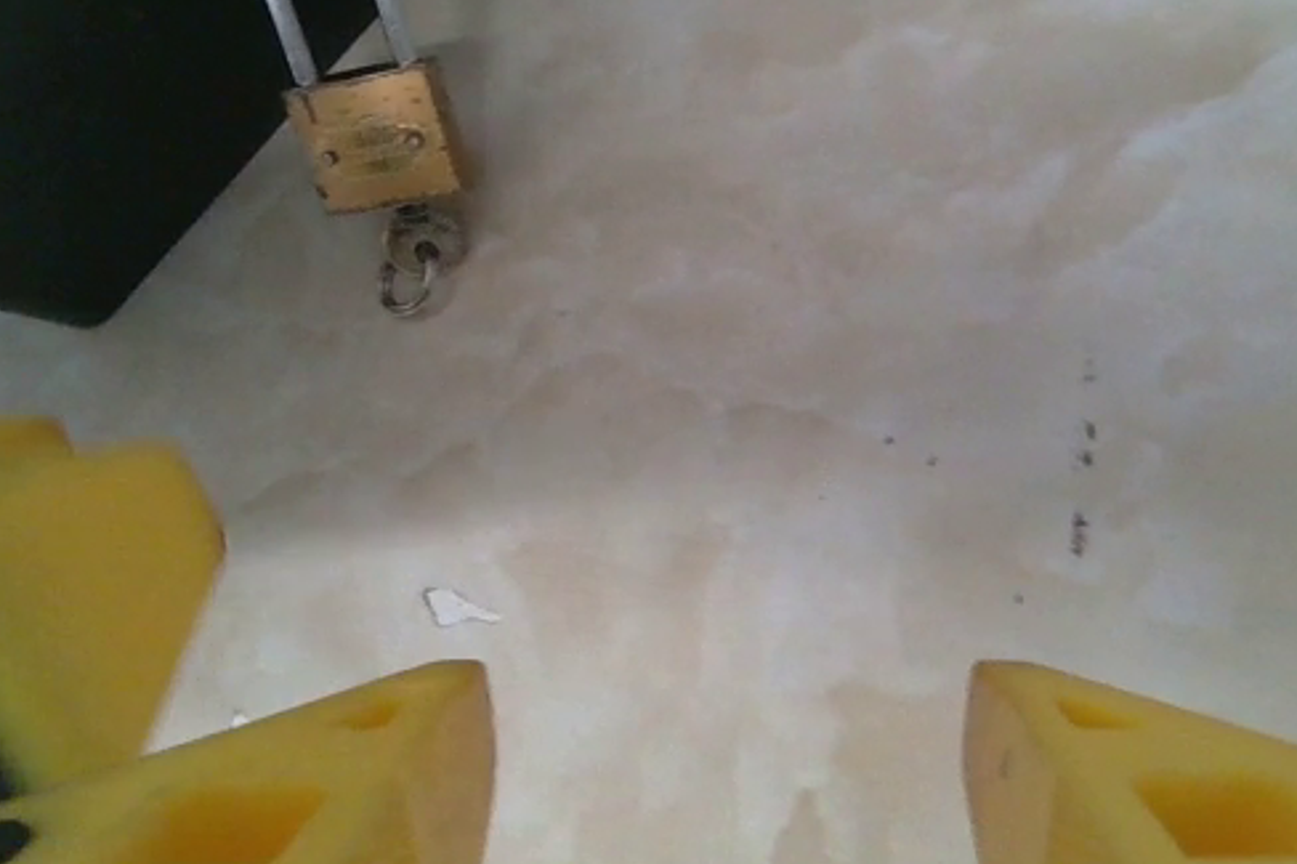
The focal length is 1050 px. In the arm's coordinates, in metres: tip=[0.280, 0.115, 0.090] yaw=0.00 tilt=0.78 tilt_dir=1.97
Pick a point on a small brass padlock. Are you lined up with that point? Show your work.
Small brass padlock: pixel (370, 136)
Where the gripper would land, going straight down: (909, 658)
Offset right in the image ≈ -0.093 m
Offset up in the image ≈ 0.094 m
Image right, in the arm's axes = (cos(yaw), sin(yaw)) = (cos(0.00), sin(0.00)) = (1.000, 0.000)
Image up, in the arm's axes = (-sin(yaw), cos(yaw)) = (0.000, 1.000)
Move = offset right × image right + offset up × image up = -0.093 × (1.000, 0.000) + 0.094 × (0.000, 1.000) = (-0.093, 0.094) m
New position = tip + move = (0.280, 0.115) + (-0.093, 0.094) = (0.187, 0.209) m
Length of the move = √((-0.093)² + 0.094²) = 0.132 m
Lined up (within 0.02 m)? 0.132 ≥ 0.02, so no
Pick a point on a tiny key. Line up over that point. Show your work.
Tiny key: pixel (415, 261)
Where the gripper would land, going straight down: (909, 658)
Offset right in the image ≈ -0.098 m
Offset up in the image ≈ 0.077 m
Image right, in the arm's axes = (cos(yaw), sin(yaw)) = (cos(0.00), sin(0.00)) = (1.000, 0.000)
Image up, in the arm's axes = (-sin(yaw), cos(yaw)) = (0.000, 1.000)
Move = offset right × image right + offset up × image up = -0.098 × (1.000, 0.000) + 0.077 × (0.000, 1.000) = (-0.098, 0.077) m
New position = tip + move = (0.280, 0.115) + (-0.098, 0.077) = (0.182, 0.192) m
Length of the move = √((-0.098)² + 0.077²) = 0.125 m
Lined up already (within 0.02 m)? 0.125 ≥ 0.02, so no
